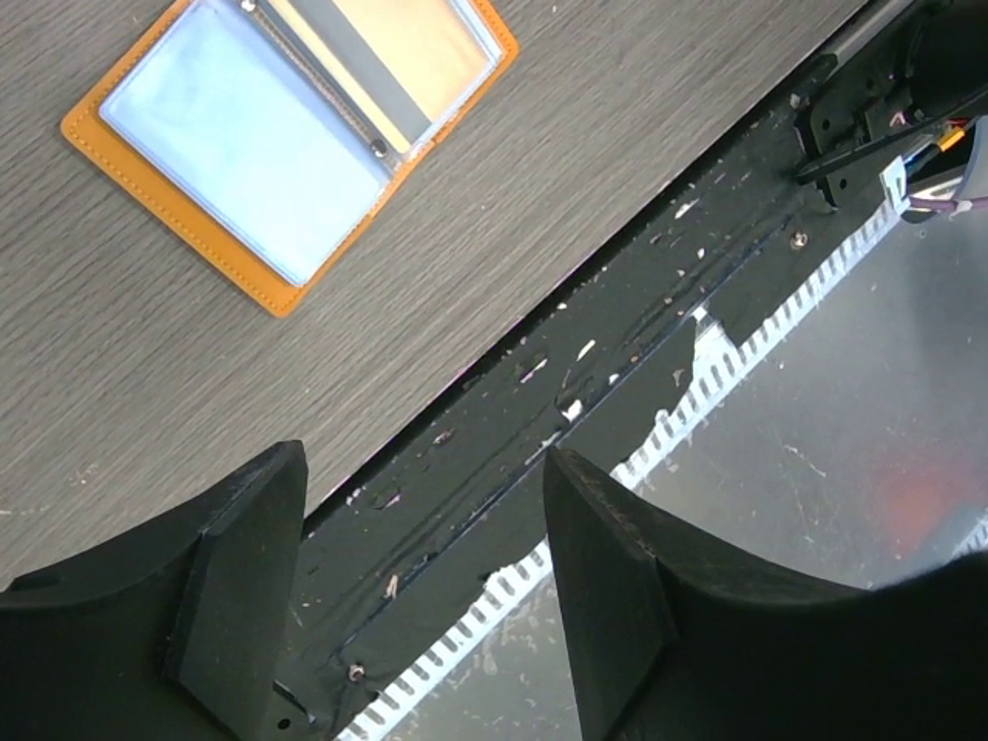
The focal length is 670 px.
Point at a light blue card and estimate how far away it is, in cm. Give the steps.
Position in the image: (218, 111)
Edges: (196, 202), (305, 80)
Apparent size = sqrt((305 - 196)**2 + (202 - 80)**2) = 164 px
Physical size ~ 6.2 cm
Depth = focal length * physical size / apparent size = 670 * 6.2 / 164 = 25.3 cm
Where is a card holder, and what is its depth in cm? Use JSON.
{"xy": [263, 119], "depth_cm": 24.9}
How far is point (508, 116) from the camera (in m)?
0.30
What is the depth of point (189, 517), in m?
0.10
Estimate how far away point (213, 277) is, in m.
0.27
